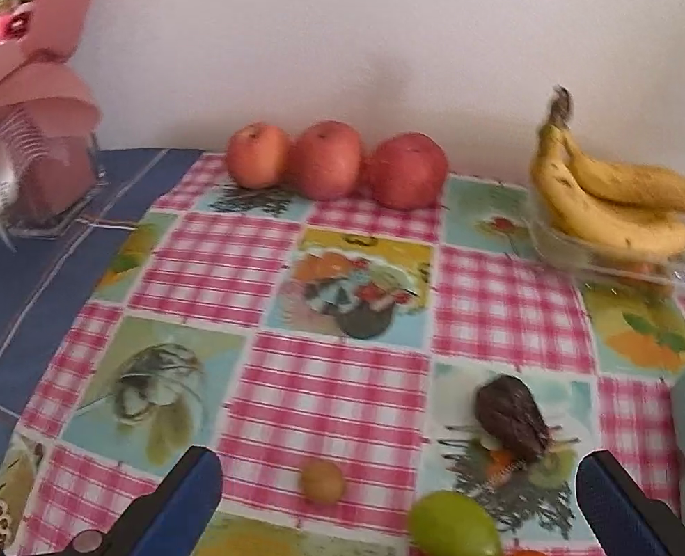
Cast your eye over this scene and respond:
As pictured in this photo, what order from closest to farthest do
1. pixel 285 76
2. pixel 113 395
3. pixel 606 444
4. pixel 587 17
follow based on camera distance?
1. pixel 606 444
2. pixel 113 395
3. pixel 587 17
4. pixel 285 76

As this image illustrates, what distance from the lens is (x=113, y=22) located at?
0.415 m

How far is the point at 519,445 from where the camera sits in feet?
0.708

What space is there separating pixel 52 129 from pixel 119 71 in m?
0.245

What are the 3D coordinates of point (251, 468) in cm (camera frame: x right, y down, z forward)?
(-5.6, 10.9, 22.9)

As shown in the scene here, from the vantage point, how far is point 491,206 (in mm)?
413

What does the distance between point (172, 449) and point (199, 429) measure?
0.073ft

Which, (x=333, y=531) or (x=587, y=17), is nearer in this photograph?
(x=333, y=531)

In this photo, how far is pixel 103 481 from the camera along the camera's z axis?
0.716 ft

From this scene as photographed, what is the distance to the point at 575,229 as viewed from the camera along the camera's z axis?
0.291 meters

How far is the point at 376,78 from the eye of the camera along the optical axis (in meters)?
0.412

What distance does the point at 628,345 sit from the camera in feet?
0.901

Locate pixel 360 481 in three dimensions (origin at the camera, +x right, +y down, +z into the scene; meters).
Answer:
(0.008, 0.115, 0.222)

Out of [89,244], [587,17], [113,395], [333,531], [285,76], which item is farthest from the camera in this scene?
[285,76]

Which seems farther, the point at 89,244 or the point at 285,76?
the point at 285,76

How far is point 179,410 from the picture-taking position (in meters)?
0.256

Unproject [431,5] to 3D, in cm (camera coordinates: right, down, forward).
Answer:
(7.6, -26.8, 34.9)

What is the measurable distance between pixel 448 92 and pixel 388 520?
388 mm

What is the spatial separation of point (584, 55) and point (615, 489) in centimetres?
41.5

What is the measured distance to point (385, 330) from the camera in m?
0.296

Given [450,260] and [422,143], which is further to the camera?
[422,143]

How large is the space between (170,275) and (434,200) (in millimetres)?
259

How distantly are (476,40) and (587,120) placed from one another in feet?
0.465
